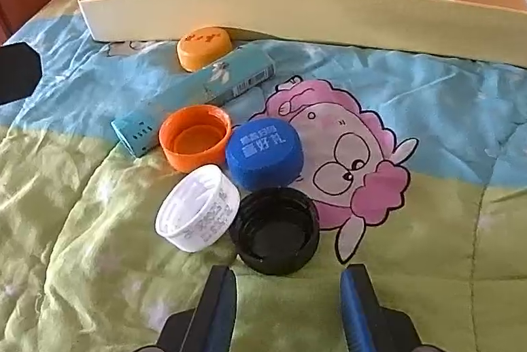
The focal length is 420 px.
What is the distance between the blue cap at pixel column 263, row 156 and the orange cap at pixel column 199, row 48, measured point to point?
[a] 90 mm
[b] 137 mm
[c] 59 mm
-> a
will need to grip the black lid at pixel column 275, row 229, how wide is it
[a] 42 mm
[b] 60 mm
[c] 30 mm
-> c
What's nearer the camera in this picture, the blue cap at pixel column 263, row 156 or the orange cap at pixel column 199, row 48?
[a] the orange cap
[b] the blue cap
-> b
